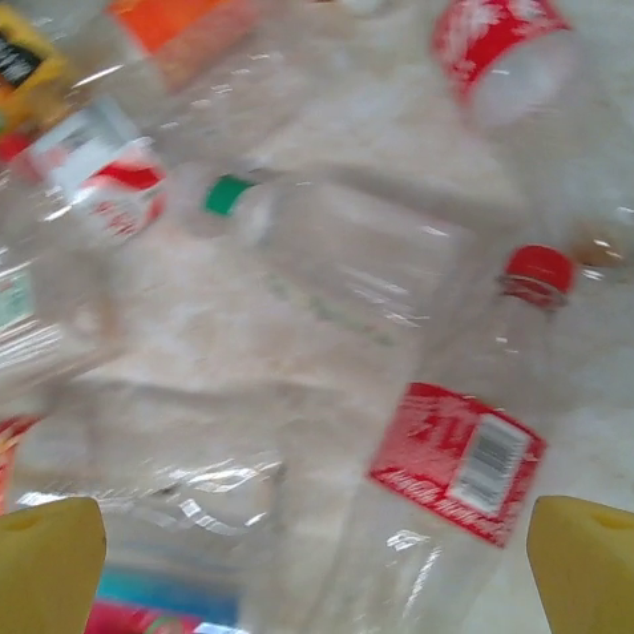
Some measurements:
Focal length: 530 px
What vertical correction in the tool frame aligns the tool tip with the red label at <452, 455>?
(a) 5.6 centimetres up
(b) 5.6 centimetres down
b

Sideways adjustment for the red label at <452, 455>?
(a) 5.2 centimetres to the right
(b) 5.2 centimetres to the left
a

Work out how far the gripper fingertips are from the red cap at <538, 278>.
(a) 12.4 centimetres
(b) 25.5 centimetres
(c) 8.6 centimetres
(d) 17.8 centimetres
d

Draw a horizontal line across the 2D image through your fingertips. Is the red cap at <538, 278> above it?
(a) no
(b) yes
b

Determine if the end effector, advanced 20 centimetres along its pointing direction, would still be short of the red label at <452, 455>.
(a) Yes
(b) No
b

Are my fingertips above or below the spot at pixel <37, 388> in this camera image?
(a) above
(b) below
b

